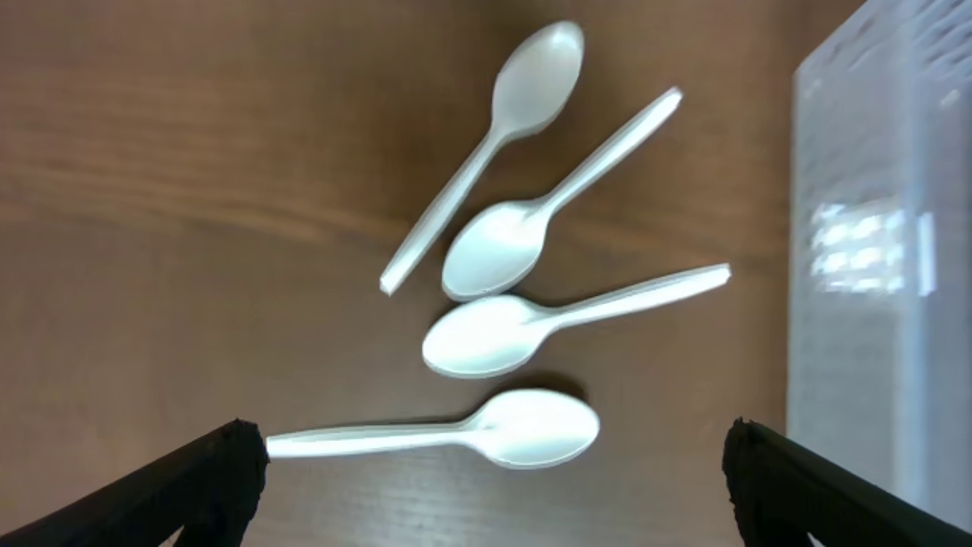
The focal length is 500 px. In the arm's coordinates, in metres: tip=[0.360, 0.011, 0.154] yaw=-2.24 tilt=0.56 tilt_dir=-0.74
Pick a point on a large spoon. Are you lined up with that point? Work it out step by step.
Large spoon: pixel (491, 333)
Where the gripper would land: (472, 372)
Gap right in the image ≈ 0.009 m
Gap up in the image ≈ 0.020 m
Image right, in the arm's axes = (cos(yaw), sin(yaw)) = (cos(-2.24), sin(-2.24)) = (-0.620, -0.784)
Image up, in the arm's axes = (-sin(yaw), cos(yaw)) = (0.784, -0.620)
Move = gap right × image right + gap up × image up = 0.009 × (-0.620, -0.784) + 0.020 × (0.784, -0.620) = (0.010, -0.019) m
Target = tip + move = (0.360, 0.011) + (0.010, -0.019) = (0.370, -0.008) m
Length of the move = √(0.010² + (-0.019)²) = 0.021 m
Lined up (within 0.02 m)? 0.021 ≥ 0.02, so no
